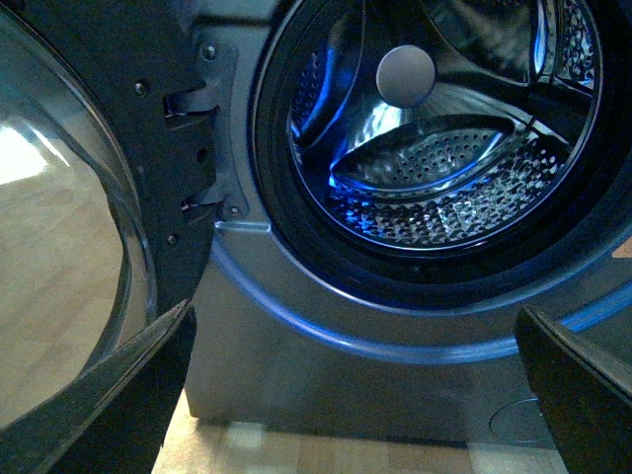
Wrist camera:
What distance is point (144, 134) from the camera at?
26.7 cm

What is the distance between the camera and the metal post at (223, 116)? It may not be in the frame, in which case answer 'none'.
none

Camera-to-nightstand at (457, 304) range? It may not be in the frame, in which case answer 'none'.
none

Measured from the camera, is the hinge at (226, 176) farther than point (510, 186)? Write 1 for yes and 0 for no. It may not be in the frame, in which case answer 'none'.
0

